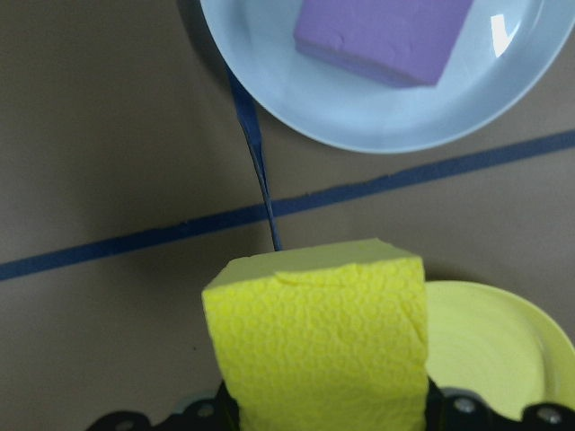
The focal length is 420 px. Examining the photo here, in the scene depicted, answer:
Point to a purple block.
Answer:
(381, 37)

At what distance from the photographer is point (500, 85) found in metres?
0.219

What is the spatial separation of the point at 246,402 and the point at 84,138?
17.7 cm

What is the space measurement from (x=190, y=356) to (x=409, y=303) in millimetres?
187

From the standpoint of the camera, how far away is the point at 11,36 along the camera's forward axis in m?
0.215

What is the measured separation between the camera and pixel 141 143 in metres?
0.230

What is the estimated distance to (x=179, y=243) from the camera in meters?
0.245

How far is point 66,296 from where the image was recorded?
0.251m

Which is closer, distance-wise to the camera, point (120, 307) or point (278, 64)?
point (278, 64)

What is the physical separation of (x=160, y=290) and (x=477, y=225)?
194mm

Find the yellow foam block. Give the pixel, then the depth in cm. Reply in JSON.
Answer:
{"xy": [320, 341], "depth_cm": 11.9}

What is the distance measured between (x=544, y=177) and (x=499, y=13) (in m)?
0.096

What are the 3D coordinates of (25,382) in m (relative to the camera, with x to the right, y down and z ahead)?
(-0.171, 0.108, 0.266)

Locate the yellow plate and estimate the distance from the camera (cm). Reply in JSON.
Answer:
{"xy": [490, 347], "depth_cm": 26.6}

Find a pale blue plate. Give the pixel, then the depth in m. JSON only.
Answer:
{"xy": [359, 115], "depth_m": 0.227}

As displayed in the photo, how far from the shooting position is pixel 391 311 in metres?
0.117

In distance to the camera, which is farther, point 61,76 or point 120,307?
point 120,307

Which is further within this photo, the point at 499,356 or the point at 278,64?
the point at 499,356

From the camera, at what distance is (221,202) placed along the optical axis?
0.785 feet

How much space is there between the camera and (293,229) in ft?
0.804

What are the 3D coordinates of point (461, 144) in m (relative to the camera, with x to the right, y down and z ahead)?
(0.097, -0.041, 0.238)
